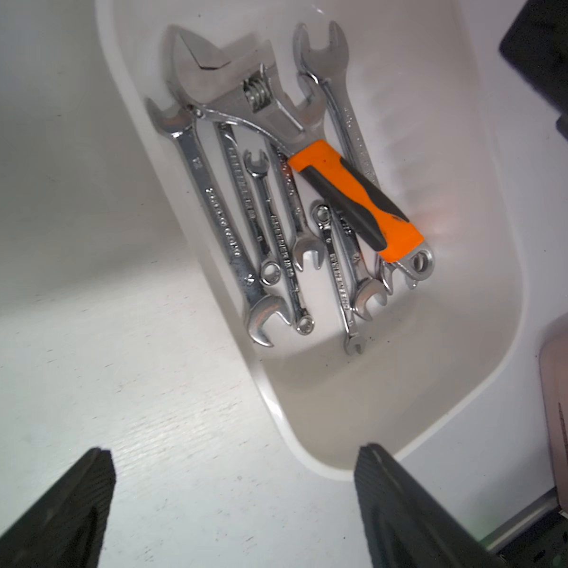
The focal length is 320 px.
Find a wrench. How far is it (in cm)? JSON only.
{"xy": [178, 127], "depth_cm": 17.5}
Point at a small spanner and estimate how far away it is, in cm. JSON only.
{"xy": [354, 344], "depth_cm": 21.6}
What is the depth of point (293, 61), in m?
0.192
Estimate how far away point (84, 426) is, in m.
0.172
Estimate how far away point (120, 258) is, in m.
0.173
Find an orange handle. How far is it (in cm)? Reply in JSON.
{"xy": [373, 216], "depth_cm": 18.6}
